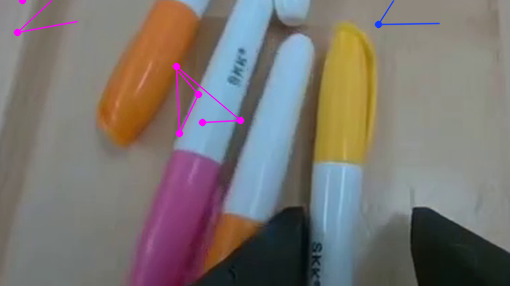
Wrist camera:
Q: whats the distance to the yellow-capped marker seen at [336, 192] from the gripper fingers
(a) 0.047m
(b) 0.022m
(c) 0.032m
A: b
